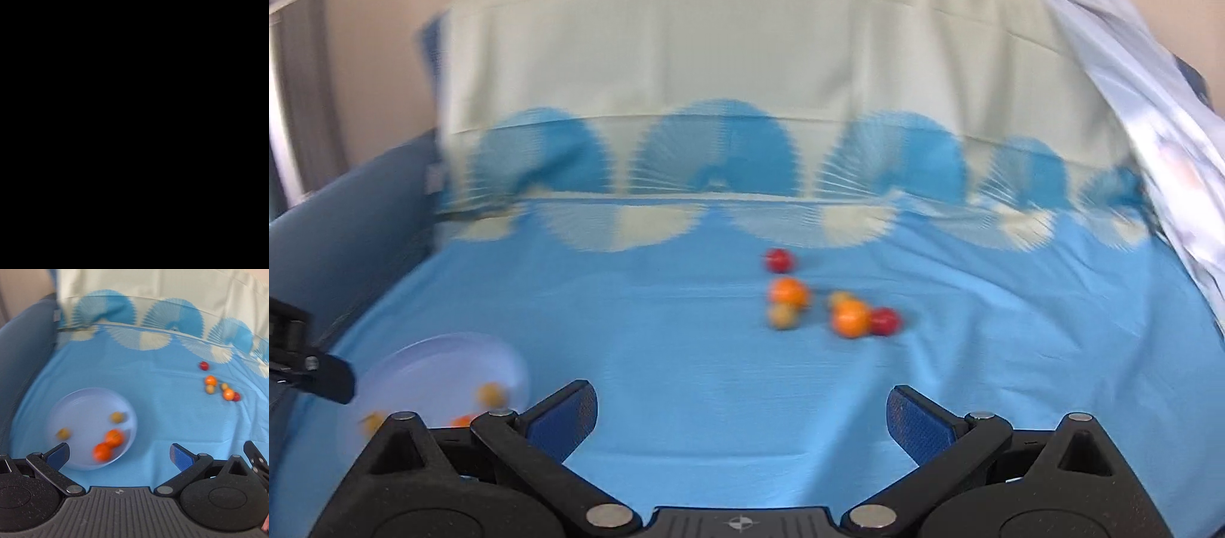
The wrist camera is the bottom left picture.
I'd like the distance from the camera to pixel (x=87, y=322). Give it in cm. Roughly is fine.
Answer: About 54 cm.
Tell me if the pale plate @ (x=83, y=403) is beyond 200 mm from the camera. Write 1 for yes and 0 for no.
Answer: 1
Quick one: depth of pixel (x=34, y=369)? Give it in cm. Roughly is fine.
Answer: Depth: 39 cm.
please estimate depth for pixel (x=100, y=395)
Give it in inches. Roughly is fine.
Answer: Roughly 15 in from the viewpoint.
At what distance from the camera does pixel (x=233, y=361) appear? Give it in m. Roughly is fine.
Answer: I'd say 0.53 m.
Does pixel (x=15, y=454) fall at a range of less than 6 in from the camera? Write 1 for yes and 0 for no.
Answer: 0
